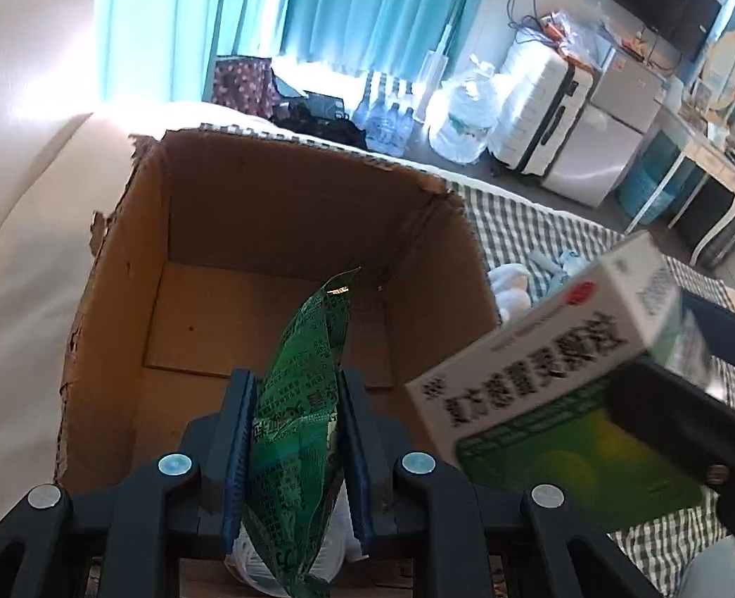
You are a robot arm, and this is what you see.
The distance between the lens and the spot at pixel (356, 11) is 170.2 centimeters.
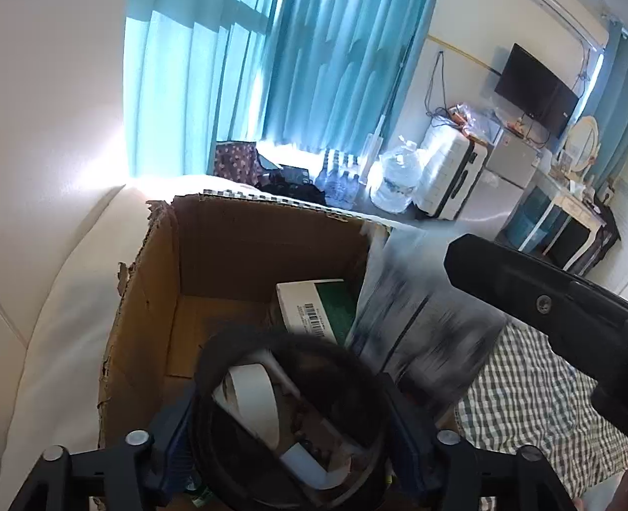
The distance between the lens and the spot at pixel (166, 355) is 27.7 centimeters.
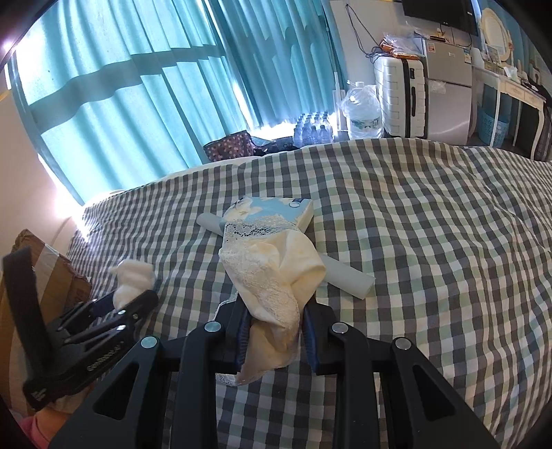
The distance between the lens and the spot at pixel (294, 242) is 11.3 centimeters.
